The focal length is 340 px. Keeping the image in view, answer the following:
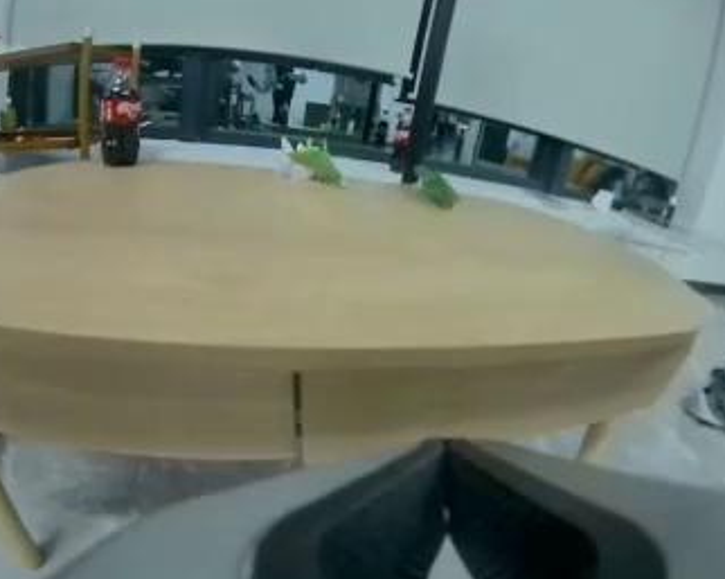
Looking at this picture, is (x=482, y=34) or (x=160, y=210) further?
(x=482, y=34)

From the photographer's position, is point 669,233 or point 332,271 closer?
point 332,271

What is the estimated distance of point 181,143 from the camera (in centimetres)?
124.6

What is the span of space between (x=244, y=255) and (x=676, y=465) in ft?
3.15

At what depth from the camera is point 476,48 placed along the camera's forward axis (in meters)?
1.13

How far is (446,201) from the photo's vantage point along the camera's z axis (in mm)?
473

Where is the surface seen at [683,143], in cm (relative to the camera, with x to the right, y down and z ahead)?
(186.2, -86.2, 134.2)

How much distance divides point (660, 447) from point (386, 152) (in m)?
1.46

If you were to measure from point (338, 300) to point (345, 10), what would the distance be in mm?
1341

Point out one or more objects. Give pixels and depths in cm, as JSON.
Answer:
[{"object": "coat stand", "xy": [431, 41], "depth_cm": 69.0}]

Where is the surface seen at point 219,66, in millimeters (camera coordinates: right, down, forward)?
(-620, -884, 1218)

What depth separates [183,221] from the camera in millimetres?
289

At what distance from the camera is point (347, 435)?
8.47 inches

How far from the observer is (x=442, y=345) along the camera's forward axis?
6.83 inches

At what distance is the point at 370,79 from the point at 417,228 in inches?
45.96

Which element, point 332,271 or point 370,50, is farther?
point 370,50

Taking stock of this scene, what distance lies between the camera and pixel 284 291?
0.20 meters

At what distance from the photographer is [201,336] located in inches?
6.20
